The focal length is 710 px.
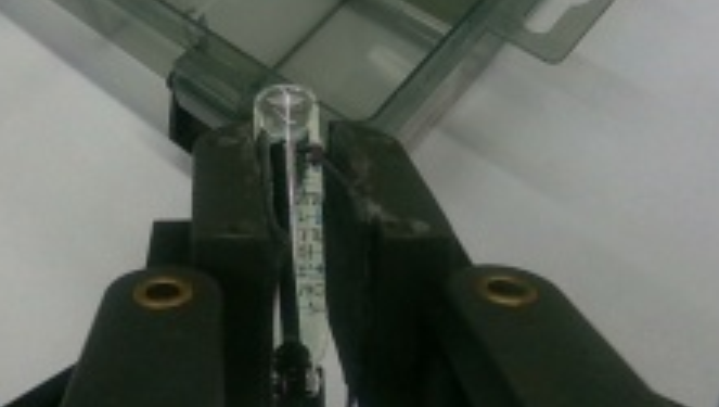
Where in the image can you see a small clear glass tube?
[300, 236]

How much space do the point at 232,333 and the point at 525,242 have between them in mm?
112

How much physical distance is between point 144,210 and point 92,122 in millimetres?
34

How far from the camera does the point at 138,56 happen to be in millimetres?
195

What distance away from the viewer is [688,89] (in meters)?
0.202

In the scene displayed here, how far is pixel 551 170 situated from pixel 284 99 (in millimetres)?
100

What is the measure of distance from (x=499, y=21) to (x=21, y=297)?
0.133 m

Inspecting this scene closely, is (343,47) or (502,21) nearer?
(502,21)

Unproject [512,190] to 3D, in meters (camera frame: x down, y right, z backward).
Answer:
(-0.003, 0.037, -0.186)

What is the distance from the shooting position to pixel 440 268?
85mm

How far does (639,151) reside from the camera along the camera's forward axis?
19.2cm

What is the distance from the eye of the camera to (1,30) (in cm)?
20.7

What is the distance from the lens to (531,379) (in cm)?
6.6

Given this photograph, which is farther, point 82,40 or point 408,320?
point 82,40

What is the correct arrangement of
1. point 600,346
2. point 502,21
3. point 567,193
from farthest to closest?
1. point 567,193
2. point 502,21
3. point 600,346

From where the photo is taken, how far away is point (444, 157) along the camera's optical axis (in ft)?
0.624

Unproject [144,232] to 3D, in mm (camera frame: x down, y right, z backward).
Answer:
(8, -56, -177)

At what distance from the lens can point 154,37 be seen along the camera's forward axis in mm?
169
